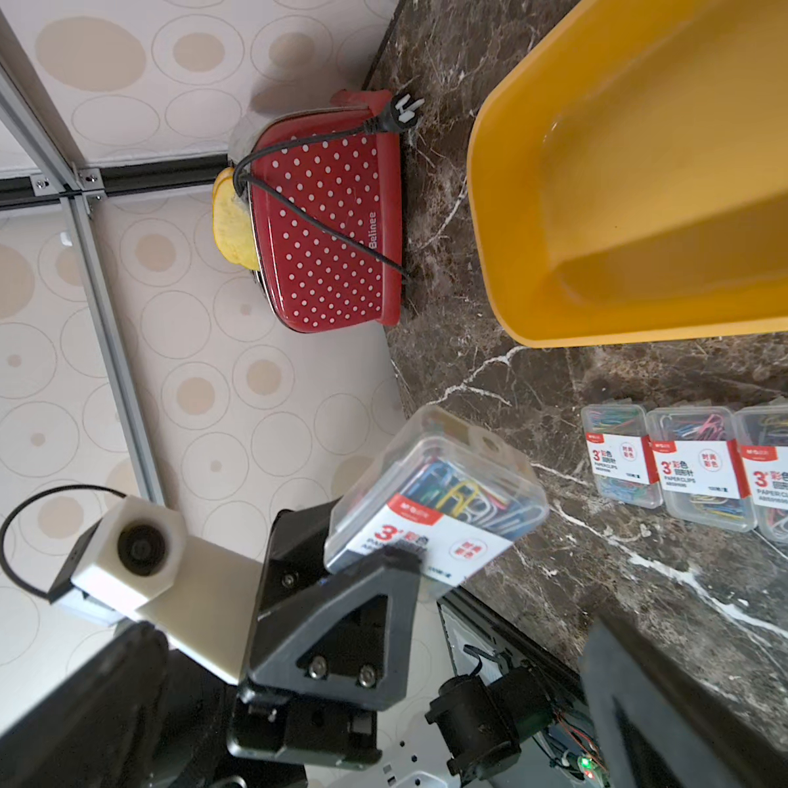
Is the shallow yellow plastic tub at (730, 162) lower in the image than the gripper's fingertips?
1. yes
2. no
2
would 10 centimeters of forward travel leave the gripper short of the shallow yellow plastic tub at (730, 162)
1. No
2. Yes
2
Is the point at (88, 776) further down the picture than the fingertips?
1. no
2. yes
2
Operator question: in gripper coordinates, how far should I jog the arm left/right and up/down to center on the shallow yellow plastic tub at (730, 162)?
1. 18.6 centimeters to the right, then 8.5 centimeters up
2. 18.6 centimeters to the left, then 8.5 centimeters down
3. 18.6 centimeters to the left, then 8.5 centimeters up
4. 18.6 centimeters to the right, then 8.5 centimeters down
1
